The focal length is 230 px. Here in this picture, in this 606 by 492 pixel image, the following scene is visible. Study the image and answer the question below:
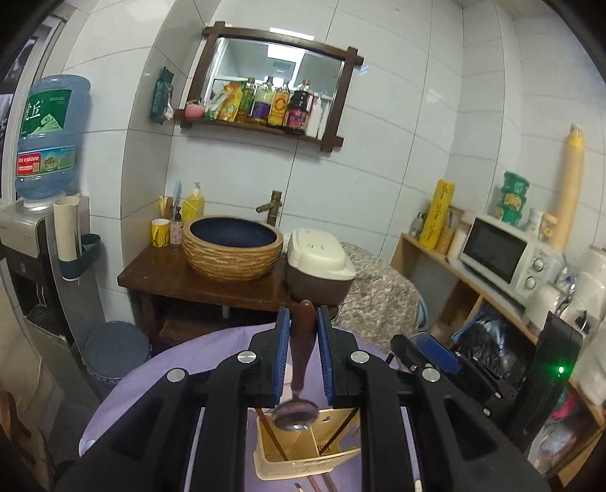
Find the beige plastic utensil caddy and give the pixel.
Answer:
(303,460)

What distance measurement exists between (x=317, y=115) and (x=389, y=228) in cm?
71.8

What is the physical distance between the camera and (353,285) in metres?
0.891

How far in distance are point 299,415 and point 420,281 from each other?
4.558 ft

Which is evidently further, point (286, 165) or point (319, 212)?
point (319, 212)

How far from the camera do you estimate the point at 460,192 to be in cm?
102.9

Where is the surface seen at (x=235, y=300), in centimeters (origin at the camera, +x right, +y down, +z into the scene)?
(-21.6, 14.9, 70.4)

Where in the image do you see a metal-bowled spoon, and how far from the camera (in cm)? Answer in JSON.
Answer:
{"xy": [301, 363], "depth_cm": 11.7}

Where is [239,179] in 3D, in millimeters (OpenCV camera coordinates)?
(-294, -342, 1001)

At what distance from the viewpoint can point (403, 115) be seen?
38.66 inches

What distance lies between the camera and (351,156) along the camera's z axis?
104.4cm

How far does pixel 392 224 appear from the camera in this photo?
1232 millimetres

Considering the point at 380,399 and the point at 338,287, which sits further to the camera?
the point at 338,287

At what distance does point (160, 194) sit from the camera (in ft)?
2.945

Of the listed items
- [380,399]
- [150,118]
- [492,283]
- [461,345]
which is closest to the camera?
[380,399]

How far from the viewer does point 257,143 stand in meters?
0.951

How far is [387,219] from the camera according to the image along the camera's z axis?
3.985 feet

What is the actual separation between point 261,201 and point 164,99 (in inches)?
25.40

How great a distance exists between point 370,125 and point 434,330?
3.601 ft

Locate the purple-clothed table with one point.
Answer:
(152, 382)
